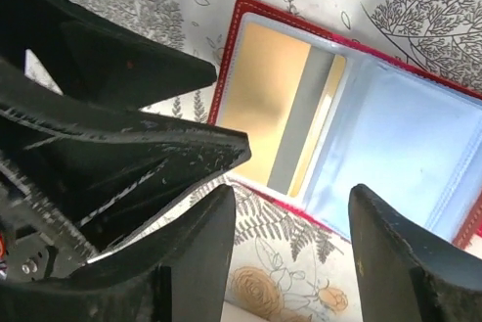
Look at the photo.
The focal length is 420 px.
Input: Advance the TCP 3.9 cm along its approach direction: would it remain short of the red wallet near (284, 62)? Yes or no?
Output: Yes
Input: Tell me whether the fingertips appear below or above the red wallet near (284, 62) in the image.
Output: Below
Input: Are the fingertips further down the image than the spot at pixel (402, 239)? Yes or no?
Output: No
